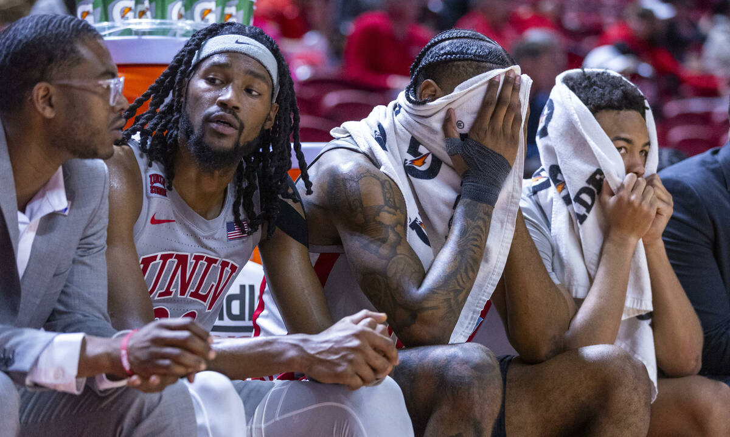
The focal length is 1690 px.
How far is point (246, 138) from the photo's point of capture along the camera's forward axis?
509cm

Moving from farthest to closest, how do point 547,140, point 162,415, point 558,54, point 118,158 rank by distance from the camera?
point 558,54
point 547,140
point 118,158
point 162,415

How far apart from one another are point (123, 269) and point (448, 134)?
4.59 feet

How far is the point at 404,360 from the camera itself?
4629 millimetres

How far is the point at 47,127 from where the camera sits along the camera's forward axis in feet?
12.6

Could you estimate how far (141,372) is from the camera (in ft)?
11.2

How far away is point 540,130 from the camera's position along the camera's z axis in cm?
626

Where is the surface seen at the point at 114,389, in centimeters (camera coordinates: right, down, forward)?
(-54, 37, 365)

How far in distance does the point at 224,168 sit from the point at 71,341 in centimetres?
166

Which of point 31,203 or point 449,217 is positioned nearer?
point 31,203

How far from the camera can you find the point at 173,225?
499 centimetres

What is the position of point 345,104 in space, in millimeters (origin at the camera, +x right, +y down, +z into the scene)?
(-136, -814, 12000)

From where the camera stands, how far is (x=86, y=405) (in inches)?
146

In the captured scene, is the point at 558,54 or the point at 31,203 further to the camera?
the point at 558,54

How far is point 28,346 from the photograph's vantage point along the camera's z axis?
348cm

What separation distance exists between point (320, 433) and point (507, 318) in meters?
1.34

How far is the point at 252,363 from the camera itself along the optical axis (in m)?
4.08

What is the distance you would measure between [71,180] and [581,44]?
575 inches

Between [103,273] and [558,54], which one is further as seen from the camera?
[558,54]

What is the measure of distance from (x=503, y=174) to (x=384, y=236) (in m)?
0.61

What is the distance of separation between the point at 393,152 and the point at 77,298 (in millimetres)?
1666

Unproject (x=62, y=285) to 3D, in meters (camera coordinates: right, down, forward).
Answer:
(-0.71, 0.16, 3.97)

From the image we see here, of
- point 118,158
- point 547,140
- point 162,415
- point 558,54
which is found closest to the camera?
point 162,415
